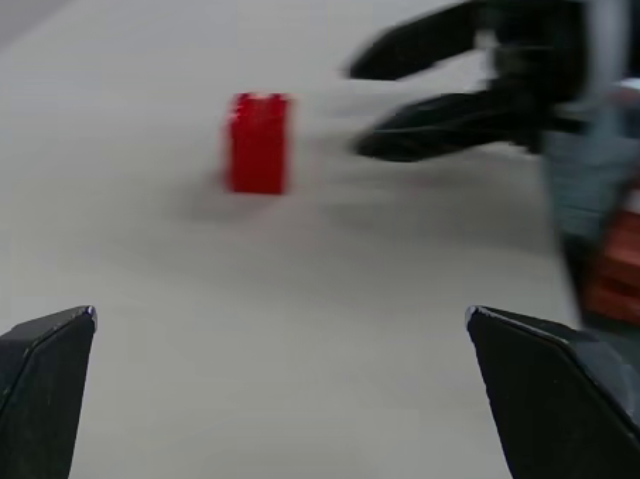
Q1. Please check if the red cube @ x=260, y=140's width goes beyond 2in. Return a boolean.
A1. false

